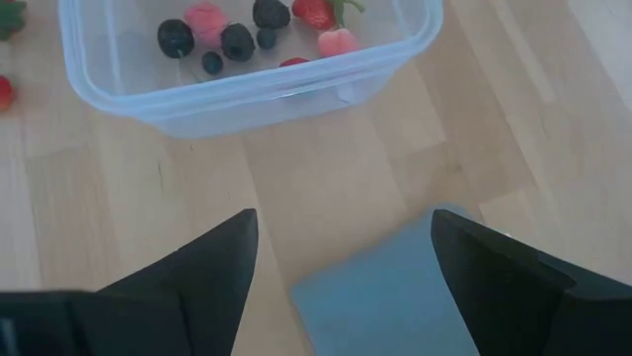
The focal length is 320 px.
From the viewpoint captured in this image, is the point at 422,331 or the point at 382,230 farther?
the point at 382,230

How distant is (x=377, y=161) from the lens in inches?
8.58

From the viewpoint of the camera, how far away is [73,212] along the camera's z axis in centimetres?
20.1

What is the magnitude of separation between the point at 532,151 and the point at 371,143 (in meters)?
0.116

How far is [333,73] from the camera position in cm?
15.1

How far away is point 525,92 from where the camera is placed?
0.776 ft

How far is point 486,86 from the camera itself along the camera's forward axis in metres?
0.236

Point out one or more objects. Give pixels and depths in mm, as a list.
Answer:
- grey square [396,296]: 182 mm

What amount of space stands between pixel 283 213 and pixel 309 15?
14.3 cm

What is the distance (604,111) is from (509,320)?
0.254 meters

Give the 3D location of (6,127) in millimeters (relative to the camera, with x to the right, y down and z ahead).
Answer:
(-209, -34, 213)

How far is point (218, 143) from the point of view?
0.217 m

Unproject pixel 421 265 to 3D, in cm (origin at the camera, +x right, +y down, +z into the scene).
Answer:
(6.1, 5.0, 18.5)

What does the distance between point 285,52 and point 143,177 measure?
13.1 cm

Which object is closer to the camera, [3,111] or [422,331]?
[422,331]

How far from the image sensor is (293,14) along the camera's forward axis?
237 mm

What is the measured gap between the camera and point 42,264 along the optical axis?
19.3cm
